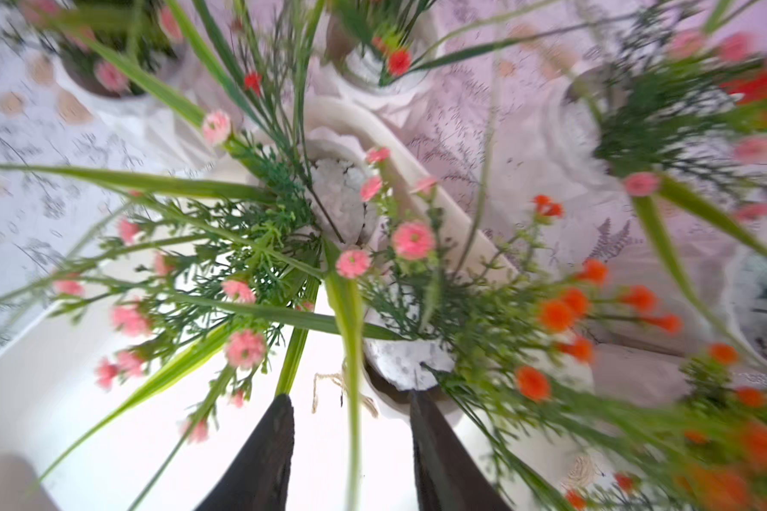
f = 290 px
- Which way should I jog the tool to line it up with the orange-flowered pot at (406, 362), left or right?
= right
- What is the depth value of the orange-flowered pot at (406, 362) in centimetres? Just the number.
= 16.3
